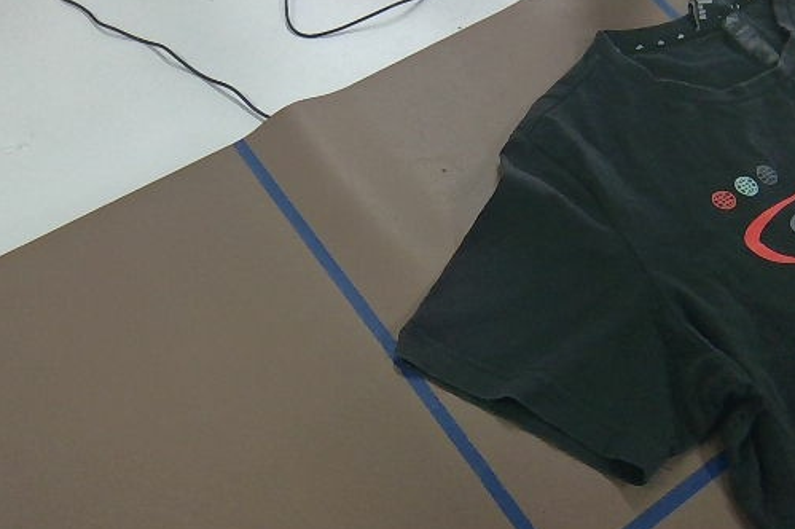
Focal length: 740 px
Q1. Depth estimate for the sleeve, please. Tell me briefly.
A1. The depth of the sleeve is 51.1 centimeters.

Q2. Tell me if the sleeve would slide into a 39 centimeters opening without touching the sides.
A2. Yes.

